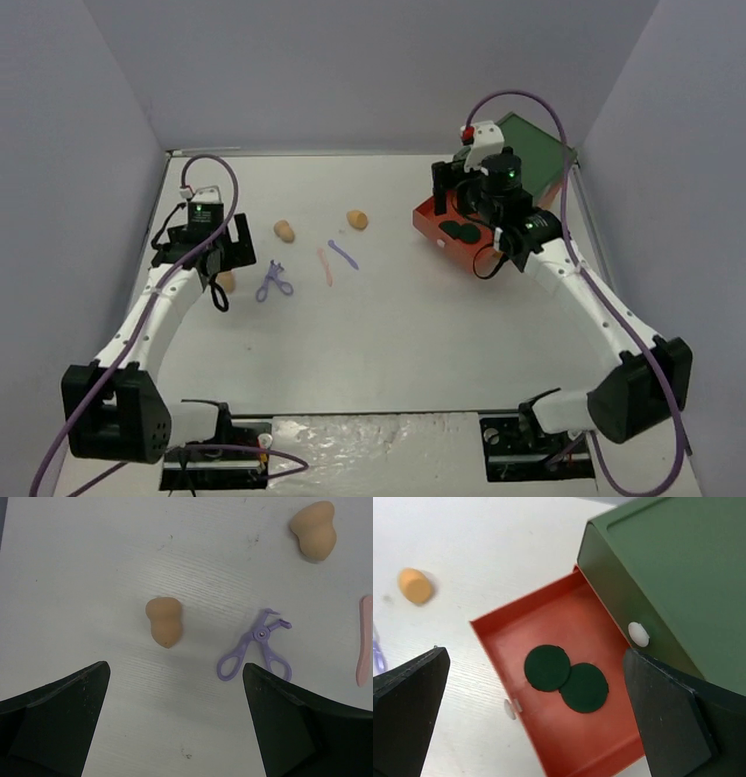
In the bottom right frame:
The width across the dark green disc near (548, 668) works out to 51 millimetres.
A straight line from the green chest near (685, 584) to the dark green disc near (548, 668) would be 169 millimetres long.
